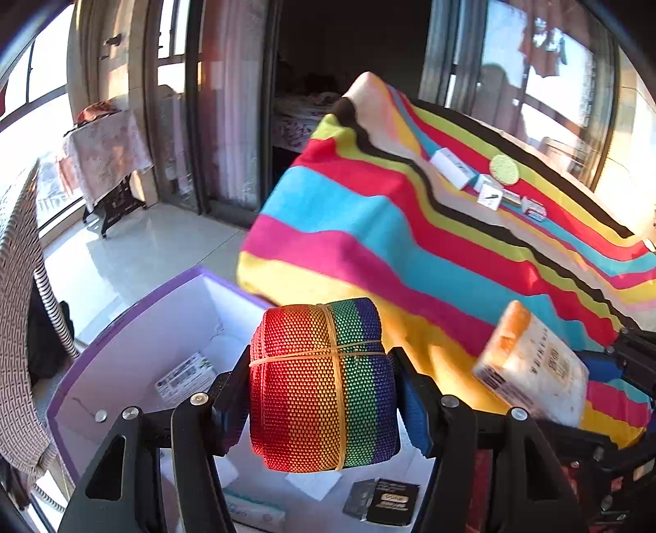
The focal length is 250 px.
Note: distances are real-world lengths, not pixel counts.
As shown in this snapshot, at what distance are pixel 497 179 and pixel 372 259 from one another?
494 mm

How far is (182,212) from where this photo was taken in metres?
1.379

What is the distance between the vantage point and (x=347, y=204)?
0.733ft

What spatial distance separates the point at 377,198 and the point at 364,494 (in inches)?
10.04

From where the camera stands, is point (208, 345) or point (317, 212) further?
point (208, 345)

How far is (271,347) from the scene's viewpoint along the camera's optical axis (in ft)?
0.304

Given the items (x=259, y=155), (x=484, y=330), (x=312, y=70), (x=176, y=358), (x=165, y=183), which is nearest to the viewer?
(x=484, y=330)

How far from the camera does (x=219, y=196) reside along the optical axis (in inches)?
53.26

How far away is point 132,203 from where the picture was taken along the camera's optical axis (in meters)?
1.264

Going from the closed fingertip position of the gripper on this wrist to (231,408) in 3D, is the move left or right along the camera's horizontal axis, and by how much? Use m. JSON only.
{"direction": "left", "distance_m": 0.029}

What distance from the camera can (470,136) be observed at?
456 mm

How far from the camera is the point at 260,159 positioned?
38.69 inches

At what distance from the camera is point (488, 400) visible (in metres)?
0.128

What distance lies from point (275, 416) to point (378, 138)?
1.241ft

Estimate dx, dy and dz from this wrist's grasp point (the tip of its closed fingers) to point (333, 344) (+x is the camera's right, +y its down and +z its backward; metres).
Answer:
(0.004, -0.012, 0.040)

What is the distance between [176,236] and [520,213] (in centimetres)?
146.6

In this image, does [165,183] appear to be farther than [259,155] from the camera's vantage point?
Yes

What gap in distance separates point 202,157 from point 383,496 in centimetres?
146.8

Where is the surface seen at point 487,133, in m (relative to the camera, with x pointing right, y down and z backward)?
(0.398, -0.365, -0.440)

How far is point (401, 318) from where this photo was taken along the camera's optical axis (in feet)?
0.510

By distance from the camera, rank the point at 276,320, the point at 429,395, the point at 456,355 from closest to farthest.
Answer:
the point at 429,395 → the point at 276,320 → the point at 456,355

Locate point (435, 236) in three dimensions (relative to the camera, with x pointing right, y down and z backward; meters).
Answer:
(0.124, -0.052, -0.260)

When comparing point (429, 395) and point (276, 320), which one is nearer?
point (429, 395)

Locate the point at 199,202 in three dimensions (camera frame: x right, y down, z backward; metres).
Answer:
(-0.710, -0.460, -1.263)

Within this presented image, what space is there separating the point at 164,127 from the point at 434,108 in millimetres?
1538

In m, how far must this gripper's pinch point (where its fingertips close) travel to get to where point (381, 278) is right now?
0.073

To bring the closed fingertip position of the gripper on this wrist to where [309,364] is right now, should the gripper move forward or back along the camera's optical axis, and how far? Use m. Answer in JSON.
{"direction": "back", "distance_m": 0.045}
